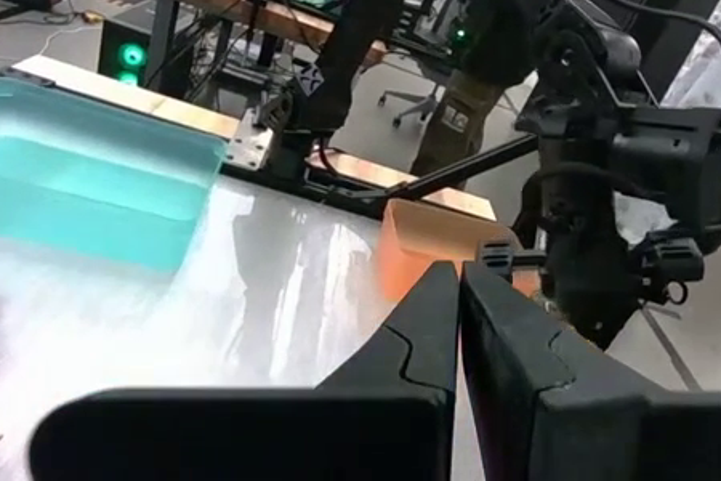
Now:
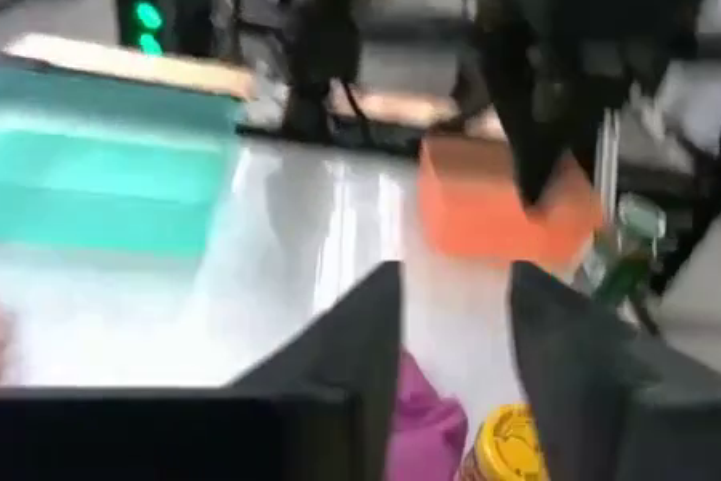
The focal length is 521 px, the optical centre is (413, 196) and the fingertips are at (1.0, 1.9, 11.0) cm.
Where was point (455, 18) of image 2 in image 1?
[423, 101]
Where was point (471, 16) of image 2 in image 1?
[436, 102]
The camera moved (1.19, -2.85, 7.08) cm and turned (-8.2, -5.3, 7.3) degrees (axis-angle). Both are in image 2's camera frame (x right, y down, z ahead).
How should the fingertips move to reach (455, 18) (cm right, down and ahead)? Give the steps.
Match in image 1: (423, 101)
Lens distortion: small, but the shift is too small to rely on once the turn is undone
Depth by eye: about 24.7 cm
Right of the camera = (x - centre x) * depth / focal length = (455 - 413) * 24.7 / 521 = 2.0 cm
Down from the camera = (y - centre y) * depth / focal length = (18 - 196) * 24.7 / 521 = -8.4 cm
From the fingertips = (right, down, depth) - fingertips = (2.0, -8.4, 24.7) - (1.0, 1.9, 11.0) = (1.0, -10.3, 13.7) cm
Between the fingers? no
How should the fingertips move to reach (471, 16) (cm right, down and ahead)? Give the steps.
Match in image 1: (436, 102)
Lens distortion: small
Without the rotation = (436, 102) rotated by (8.2, 5.3, -7.3) degrees = (469, 16)
Shift in x = 469 - 471 = -2 px, too small to triangulate
Depth by eye: about 24.7 cm
Right of the camera = (x - centre x) * depth / focal length = (471 - 413) * 24.7 / 521 = 2.7 cm
Down from the camera = (y - centre y) * depth / focal length = (16 - 196) * 24.7 / 521 = -8.5 cm
From the fingertips = (right, down, depth) - fingertips = (2.7, -8.5, 24.7) - (1.0, 1.9, 11.0) = (1.7, -10.4, 13.7) cm
Between the fingers? no
